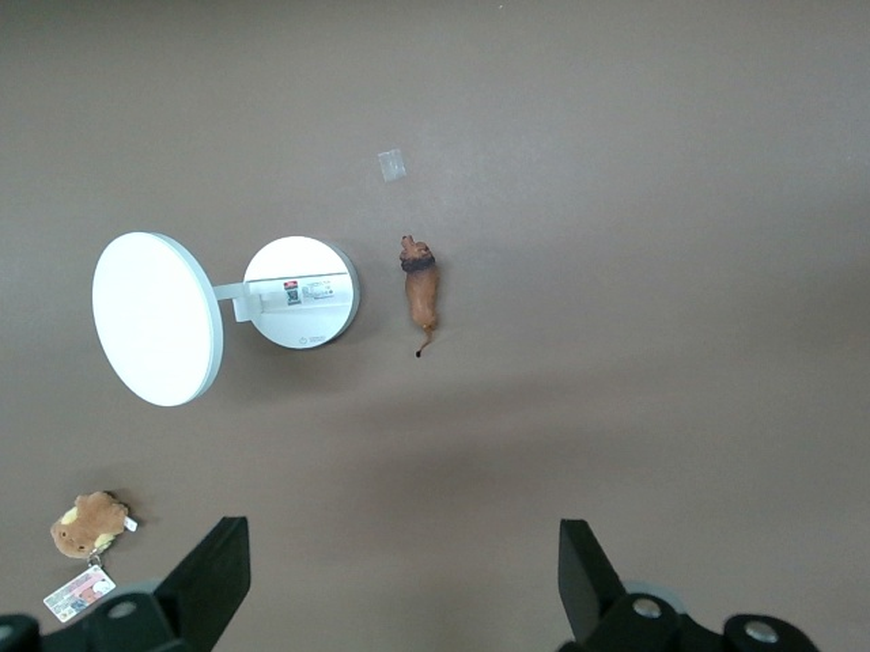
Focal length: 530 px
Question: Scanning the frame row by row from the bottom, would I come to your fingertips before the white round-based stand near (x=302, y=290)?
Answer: Yes.

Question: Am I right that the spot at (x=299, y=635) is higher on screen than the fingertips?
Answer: No.

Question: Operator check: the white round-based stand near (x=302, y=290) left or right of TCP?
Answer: Should be left.

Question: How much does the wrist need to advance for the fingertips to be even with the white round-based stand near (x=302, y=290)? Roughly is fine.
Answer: Roughly 16 in ahead of the tips.

